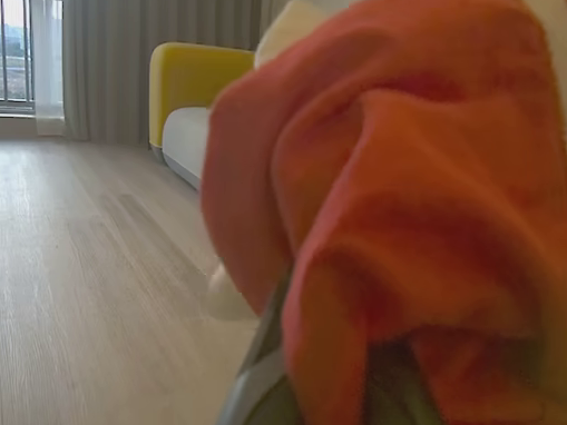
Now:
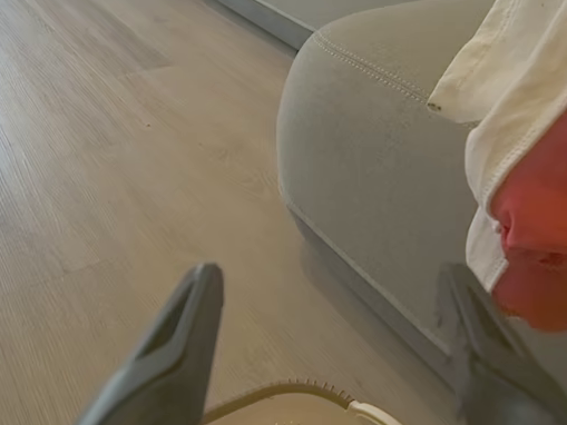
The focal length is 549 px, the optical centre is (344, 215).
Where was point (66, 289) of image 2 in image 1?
out of view
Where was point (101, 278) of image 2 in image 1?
out of view
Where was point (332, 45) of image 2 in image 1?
hidden
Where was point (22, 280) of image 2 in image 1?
out of view
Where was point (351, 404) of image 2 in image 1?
out of view
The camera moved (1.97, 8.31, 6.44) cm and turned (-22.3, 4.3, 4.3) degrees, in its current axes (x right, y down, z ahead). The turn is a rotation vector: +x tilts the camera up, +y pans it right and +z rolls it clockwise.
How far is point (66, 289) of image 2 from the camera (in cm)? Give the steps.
Same point in image 1: out of view, so can't triangulate
Estimated depth ≈ 72.9 cm
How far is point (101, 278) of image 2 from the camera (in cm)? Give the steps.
Same point in image 1: out of view, so can't triangulate
Estimated depth ≈ 75.1 cm
